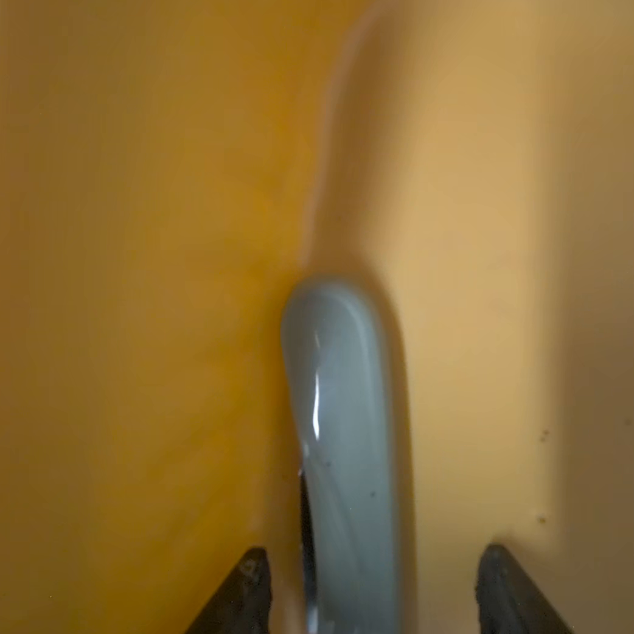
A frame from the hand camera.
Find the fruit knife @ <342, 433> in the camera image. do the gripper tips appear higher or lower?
Lower.
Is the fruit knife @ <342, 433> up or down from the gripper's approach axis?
Up.
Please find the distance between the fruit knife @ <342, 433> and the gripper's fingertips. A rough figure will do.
3 cm.
